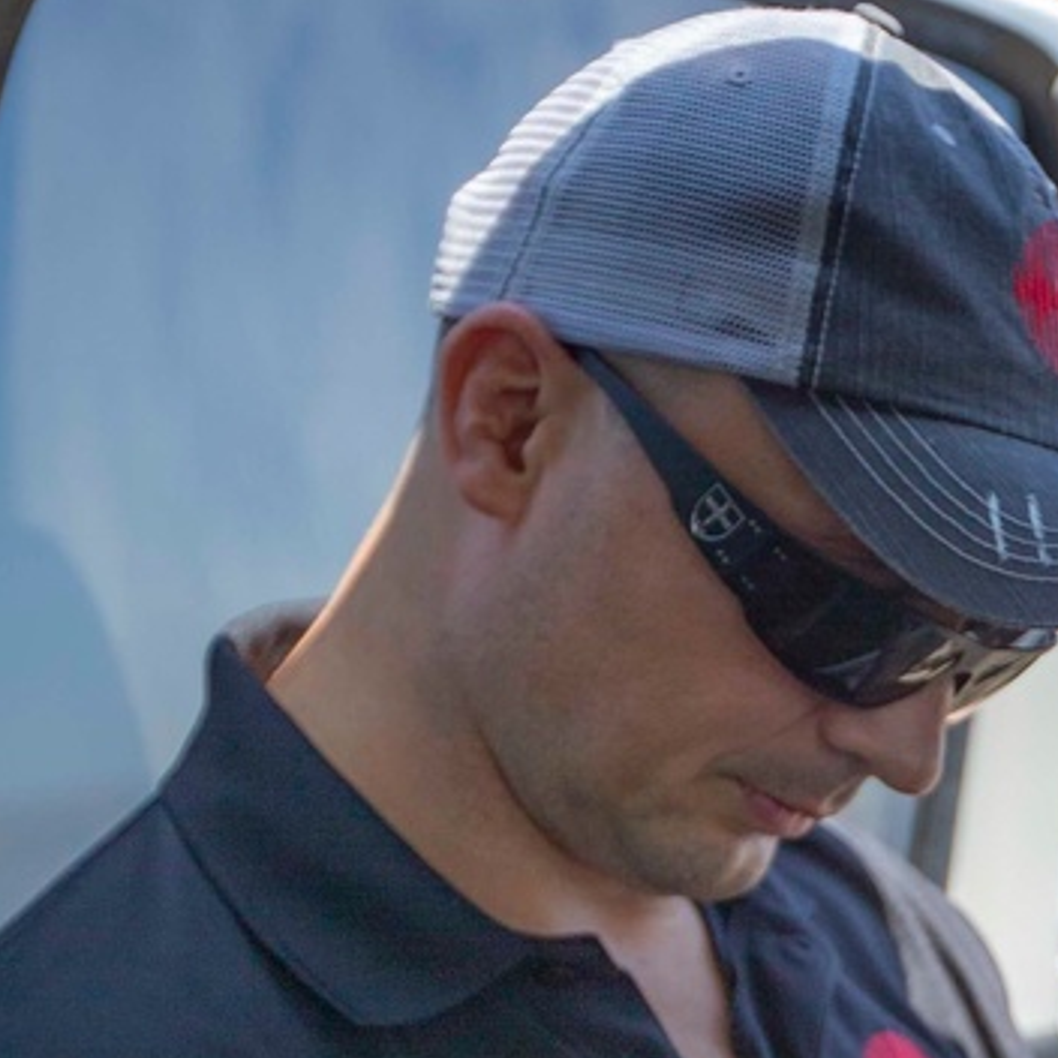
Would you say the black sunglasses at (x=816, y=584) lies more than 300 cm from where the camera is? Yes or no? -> no
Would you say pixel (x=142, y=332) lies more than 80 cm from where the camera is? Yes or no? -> yes
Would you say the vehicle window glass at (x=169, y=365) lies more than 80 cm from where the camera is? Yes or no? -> yes
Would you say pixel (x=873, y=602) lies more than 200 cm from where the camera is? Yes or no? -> no
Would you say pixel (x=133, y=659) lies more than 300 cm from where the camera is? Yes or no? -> no
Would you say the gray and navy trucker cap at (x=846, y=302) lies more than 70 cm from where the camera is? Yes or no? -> yes
